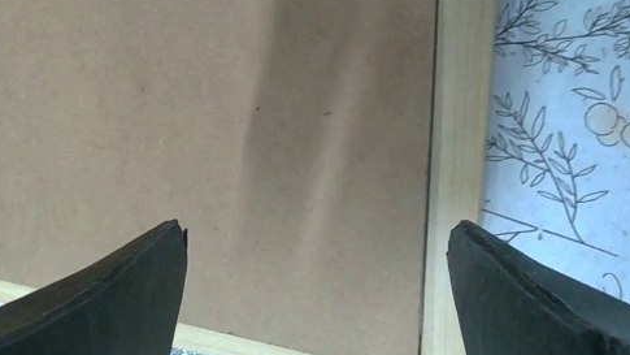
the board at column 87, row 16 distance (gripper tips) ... 119mm
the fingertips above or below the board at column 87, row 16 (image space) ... below
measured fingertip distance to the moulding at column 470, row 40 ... 71mm
